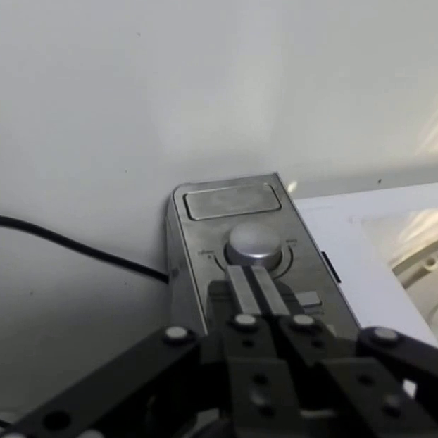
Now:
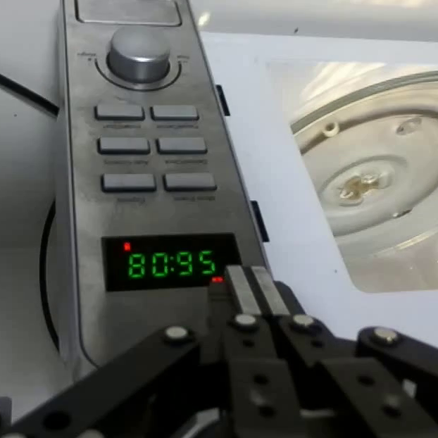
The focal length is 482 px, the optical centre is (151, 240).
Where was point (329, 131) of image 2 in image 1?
[430, 266]
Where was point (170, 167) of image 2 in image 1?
hidden
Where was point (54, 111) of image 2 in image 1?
[163, 279]
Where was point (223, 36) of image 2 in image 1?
[314, 202]
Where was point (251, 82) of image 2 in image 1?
[351, 243]
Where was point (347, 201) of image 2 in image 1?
out of view
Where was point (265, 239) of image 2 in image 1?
hidden
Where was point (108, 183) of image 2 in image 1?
hidden
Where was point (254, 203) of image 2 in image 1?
hidden
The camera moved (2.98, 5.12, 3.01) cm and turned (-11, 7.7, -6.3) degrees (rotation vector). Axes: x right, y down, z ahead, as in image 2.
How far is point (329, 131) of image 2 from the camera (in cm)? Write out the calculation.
Match in image 1: (430, 266)
Lens distortion: small
Corrected for the turn = (430, 266) rotated by (11, -7.7, 6.3) degrees = (351, 200)
Parallax in y = 200 - 131 = 69 px
Pixels from centre = 200 - 240 = -40 px
Depth = (focal length × move down - pixels from centre × move ahead) / parallax = (482 × 5.12 - (-40) × 3.01) / 69 = (2467.84 - (-120.4)) / 69 = 2588.24 / 69 = 37.5 cm
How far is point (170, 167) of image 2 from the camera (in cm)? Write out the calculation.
Match in image 1: hidden, so can't triangulate
Depth ≈ 21.6 cm
